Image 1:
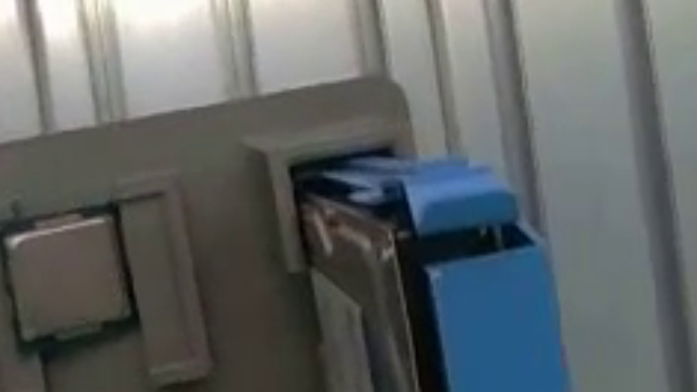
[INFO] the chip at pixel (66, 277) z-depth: 33.4 cm
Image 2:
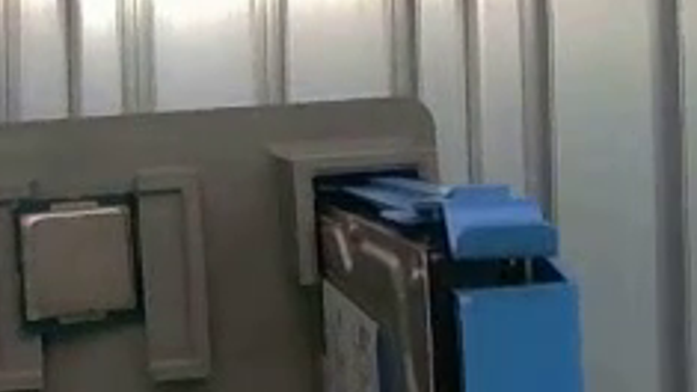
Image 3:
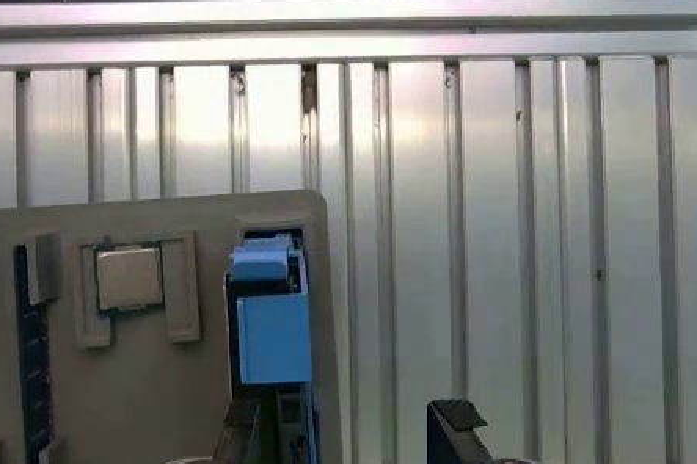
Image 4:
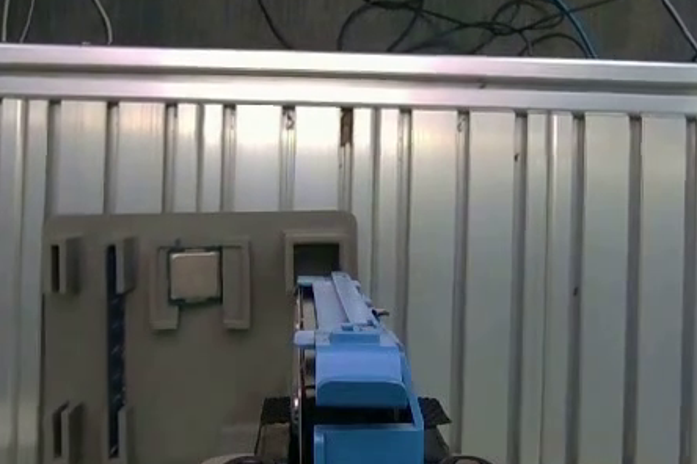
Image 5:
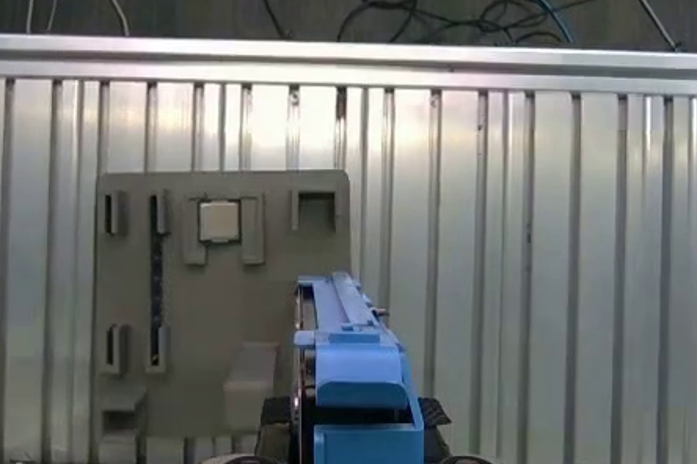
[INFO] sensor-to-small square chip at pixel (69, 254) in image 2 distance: 33.4 cm
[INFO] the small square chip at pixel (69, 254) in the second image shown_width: 3.3 cm
